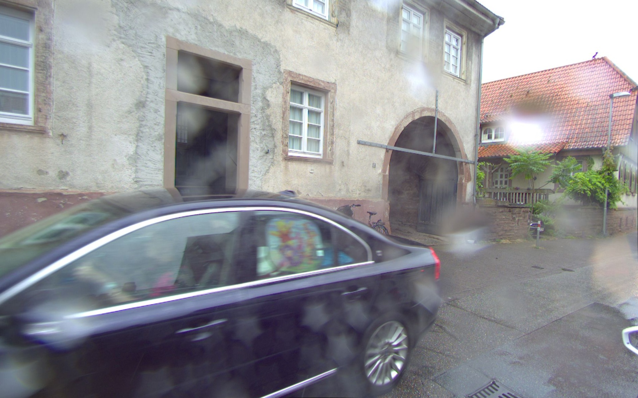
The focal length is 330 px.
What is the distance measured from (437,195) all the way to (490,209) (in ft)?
6.66

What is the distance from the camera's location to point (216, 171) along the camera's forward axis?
770 centimetres

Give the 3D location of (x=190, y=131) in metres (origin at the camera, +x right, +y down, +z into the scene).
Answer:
(-2.92, -1.51, 7.30)

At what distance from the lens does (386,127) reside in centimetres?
847

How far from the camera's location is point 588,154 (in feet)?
55.0

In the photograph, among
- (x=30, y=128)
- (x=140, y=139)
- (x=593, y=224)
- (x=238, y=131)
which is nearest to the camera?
(x=30, y=128)

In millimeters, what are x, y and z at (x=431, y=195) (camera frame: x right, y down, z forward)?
(3930, -217, 11723)

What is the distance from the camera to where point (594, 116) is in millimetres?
17490

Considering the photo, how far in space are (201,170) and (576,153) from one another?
18.8 m

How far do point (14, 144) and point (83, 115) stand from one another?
0.86 metres

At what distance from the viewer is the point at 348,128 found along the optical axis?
7.64 meters

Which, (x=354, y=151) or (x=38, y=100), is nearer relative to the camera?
(x=38, y=100)

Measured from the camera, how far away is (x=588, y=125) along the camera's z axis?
17.4 m

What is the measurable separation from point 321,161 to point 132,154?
367 centimetres

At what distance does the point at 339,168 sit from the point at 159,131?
12.4 ft

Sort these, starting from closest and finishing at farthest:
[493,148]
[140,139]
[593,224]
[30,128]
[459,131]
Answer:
[30,128], [140,139], [459,131], [593,224], [493,148]

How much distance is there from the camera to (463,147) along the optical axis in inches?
423

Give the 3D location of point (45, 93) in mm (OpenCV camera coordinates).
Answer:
(-3688, -1387, 4372)

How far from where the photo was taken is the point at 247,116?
611 cm

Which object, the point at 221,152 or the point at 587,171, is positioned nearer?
the point at 221,152

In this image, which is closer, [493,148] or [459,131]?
[459,131]

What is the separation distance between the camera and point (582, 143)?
16.7 meters

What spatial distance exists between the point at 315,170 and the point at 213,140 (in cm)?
251
